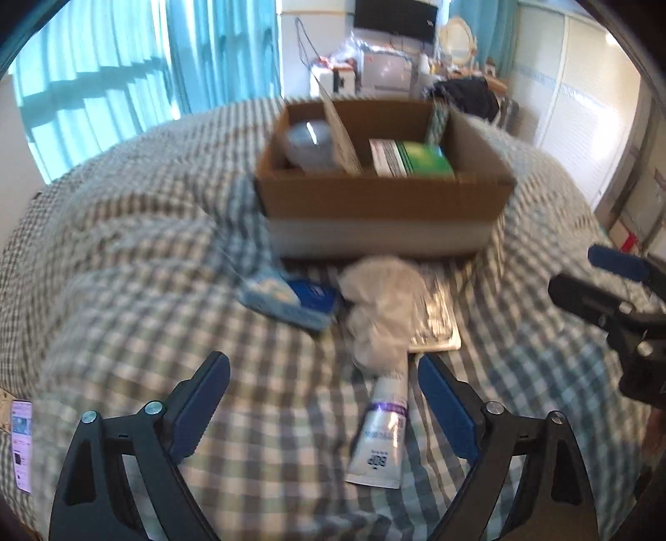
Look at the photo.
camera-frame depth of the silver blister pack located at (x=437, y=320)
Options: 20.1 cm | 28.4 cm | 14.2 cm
20.1 cm
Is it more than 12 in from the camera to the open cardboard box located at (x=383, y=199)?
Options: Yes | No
No
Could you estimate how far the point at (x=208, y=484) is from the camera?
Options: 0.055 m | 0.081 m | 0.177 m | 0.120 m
0.081 m
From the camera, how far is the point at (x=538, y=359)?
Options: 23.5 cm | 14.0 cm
14.0 cm
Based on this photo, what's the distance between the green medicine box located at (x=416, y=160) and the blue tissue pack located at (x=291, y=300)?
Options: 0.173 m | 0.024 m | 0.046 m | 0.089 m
0.173 m
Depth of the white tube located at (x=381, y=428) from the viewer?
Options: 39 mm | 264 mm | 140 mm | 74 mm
140 mm
